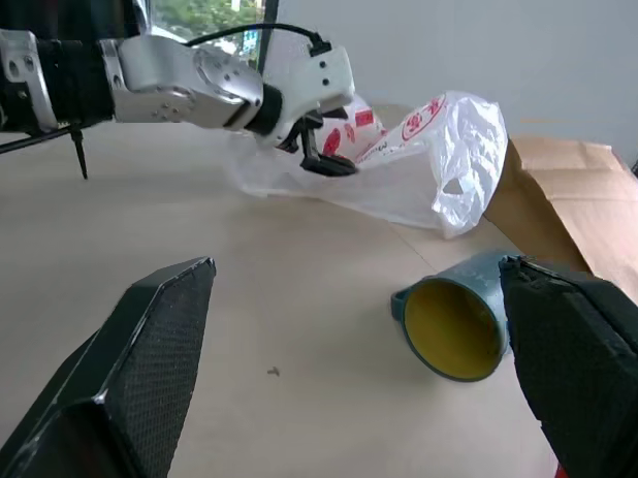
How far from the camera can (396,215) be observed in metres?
0.448

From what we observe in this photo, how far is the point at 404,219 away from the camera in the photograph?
0.449 m

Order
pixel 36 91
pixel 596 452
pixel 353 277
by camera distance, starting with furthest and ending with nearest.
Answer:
pixel 353 277 > pixel 36 91 > pixel 596 452

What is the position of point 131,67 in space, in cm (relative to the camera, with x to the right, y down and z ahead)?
(-12.9, -11.8, 27.7)

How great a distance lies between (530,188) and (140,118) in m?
0.403

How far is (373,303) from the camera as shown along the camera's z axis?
0.332 meters

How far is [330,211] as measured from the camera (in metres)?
0.441

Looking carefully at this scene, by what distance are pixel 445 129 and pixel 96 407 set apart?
0.399 m

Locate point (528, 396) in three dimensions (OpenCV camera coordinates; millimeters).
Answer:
(45, 34, 86)

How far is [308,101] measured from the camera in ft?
1.146

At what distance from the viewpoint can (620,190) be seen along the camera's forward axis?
0.471 meters

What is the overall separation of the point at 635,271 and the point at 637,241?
48mm

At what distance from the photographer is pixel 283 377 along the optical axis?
0.254 metres

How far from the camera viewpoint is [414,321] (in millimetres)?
297

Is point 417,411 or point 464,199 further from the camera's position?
point 464,199

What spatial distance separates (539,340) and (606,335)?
0.057ft

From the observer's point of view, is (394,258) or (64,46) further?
(394,258)

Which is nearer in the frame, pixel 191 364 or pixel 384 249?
pixel 191 364

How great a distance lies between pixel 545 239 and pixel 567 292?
427 millimetres

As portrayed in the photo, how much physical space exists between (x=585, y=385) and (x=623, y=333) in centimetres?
1.1

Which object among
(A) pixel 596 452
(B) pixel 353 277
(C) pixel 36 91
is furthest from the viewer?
(B) pixel 353 277

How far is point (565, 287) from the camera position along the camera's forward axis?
0.075m

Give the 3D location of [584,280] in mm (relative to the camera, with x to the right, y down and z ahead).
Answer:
(50, 8, 76)
